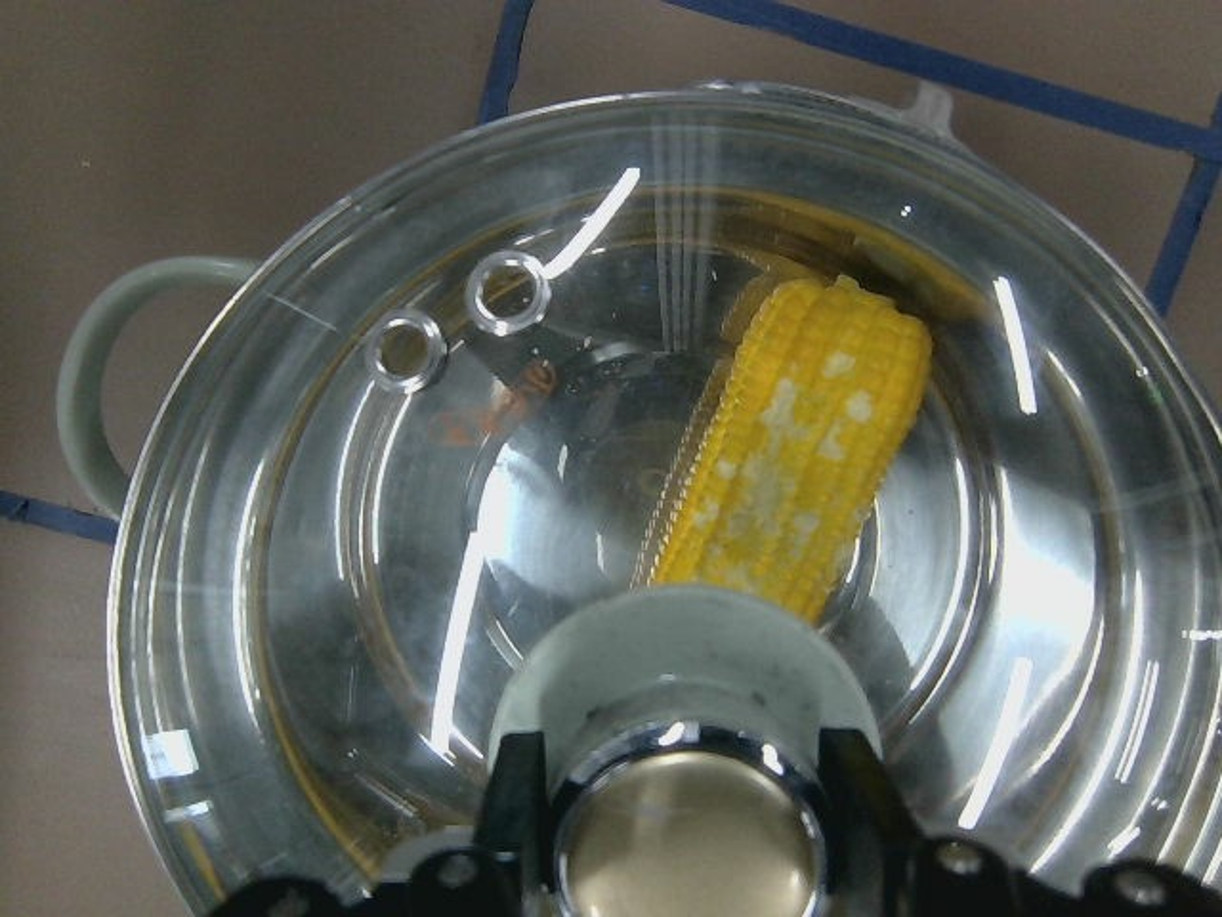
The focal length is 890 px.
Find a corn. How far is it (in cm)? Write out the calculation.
Location: (825, 386)
Edge pixels: (712, 412), (876, 488)
Apparent size = sqrt((876 - 712)^2 + (488 - 412)^2) = 181 px
Physical size: about 4.7 cm
Depth = focal length * physical size / apparent size = 890 * 4.7 / 181 = 23.1 cm
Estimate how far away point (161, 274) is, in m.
0.199
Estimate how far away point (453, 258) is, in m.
0.199
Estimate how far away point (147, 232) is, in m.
0.315
